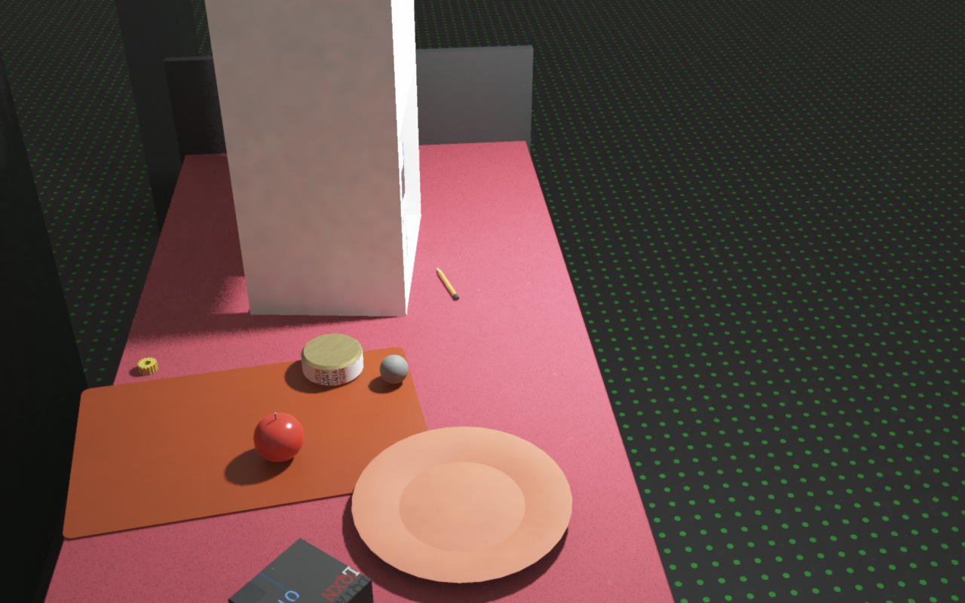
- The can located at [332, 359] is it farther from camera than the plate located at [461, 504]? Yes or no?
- Yes
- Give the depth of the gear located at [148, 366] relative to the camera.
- Approx. 1.5 m
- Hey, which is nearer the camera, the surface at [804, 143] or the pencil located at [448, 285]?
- The pencil located at [448, 285]
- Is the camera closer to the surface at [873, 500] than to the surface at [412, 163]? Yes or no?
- No
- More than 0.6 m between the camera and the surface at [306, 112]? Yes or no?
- Yes
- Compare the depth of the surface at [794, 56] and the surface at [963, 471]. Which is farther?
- The surface at [794, 56]
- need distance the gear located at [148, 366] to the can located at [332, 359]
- Approx. 0.3 m
